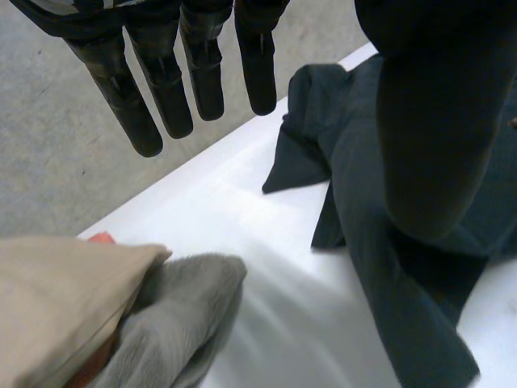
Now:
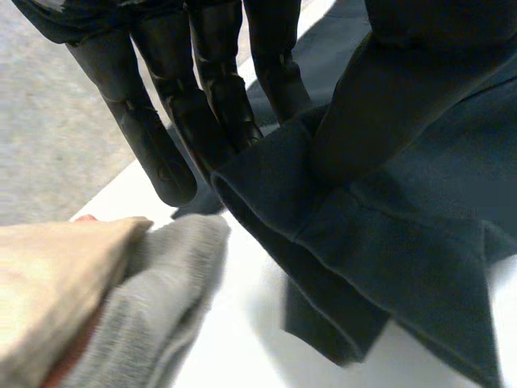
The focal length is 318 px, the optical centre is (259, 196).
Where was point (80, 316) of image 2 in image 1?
[97, 340]
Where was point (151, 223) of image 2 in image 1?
[170, 253]
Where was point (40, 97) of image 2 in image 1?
[79, 117]
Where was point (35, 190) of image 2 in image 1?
[57, 202]
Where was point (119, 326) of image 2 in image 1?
[136, 357]
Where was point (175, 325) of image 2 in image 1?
[187, 362]
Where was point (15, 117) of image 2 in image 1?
[53, 133]
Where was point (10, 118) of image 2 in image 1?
[48, 133]
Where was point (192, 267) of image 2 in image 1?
[209, 306]
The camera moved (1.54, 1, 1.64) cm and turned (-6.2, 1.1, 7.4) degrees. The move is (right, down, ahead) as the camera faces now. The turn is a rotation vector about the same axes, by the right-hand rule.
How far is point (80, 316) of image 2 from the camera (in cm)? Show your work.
Match in image 1: (97, 340)
Lens distortion: small
Corrected for the turn = (97, 340) rotated by (6.2, -1.1, -7.4) degrees = (114, 320)
Shift in x = 114 − 80 = 34 px
Pixels from centre = 114 − 259 = -145 px
Depth = (focal length × move right − pixels from centre × move ahead) ÷ shift = (318 × 1.54 − (-145) × 1.64) ÷ 34 = (489.72 − (-237.8)) ÷ 34 = 727.52 ÷ 34 = 21.4 cm
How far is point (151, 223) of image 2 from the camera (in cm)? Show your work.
Match in image 1: (170, 253)
Lens distortion: small
Corrected for the turn = (170, 253) rotated by (6.2, -1.1, -7.4) degrees = (171, 230)
Shift in x = 171 − 151 = 20 px
Pixels from centre = 171 − 259 = -88 px
Depth = (focal length × move right − pixels from centre × move ahead) ÷ shift = (318 × 1.54 − (-88) × 1.64) ÷ 20 = (489.72 − (-144.32)) ÷ 20 = 634.04 ÷ 20 = 31.7 cm
